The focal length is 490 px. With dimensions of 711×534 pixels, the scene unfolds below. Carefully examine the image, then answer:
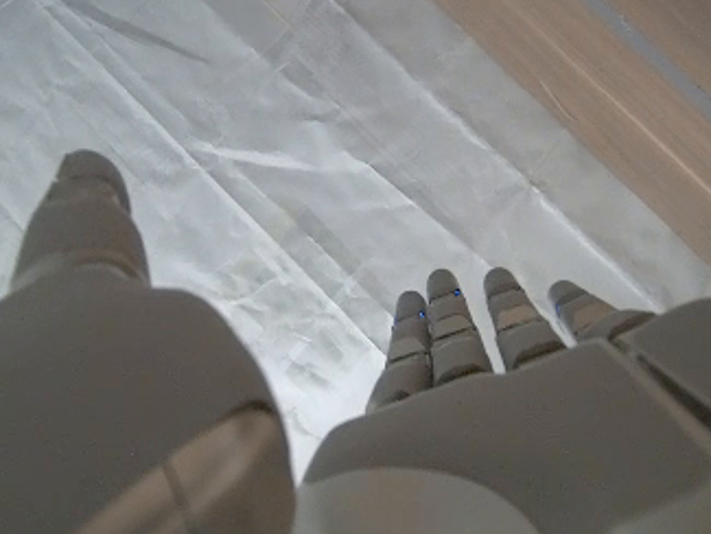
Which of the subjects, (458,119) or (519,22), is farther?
(458,119)

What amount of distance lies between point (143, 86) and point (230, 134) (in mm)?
135

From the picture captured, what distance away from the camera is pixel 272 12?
58.1 centimetres

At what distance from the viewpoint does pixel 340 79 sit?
570 mm

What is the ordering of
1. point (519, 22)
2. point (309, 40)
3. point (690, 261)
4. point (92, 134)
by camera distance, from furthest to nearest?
point (92, 134) > point (309, 40) > point (690, 261) > point (519, 22)

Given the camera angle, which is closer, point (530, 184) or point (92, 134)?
point (530, 184)

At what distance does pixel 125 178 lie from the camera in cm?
64.9

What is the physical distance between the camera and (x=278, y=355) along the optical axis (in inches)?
24.46

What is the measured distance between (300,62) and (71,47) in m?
0.322

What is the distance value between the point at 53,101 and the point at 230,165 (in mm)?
270

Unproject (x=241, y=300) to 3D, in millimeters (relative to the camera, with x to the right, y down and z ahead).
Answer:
(-143, 39, 626)

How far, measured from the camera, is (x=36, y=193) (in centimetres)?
68.8

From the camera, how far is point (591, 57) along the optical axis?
0.329 m

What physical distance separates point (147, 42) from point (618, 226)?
0.603 m

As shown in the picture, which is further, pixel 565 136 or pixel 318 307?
pixel 318 307

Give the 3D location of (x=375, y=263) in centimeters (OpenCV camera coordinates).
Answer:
(2.5, -0.4, 58.0)

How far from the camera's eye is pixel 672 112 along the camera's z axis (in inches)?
11.65

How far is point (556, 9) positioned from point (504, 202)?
0.250 metres

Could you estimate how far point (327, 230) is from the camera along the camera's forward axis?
1.936ft

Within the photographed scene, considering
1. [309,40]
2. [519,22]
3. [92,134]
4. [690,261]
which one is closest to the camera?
[519,22]

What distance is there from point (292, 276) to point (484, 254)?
234 millimetres

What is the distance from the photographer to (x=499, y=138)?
0.537m

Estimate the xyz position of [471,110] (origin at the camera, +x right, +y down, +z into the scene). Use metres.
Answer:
(0.132, -0.163, 0.541)
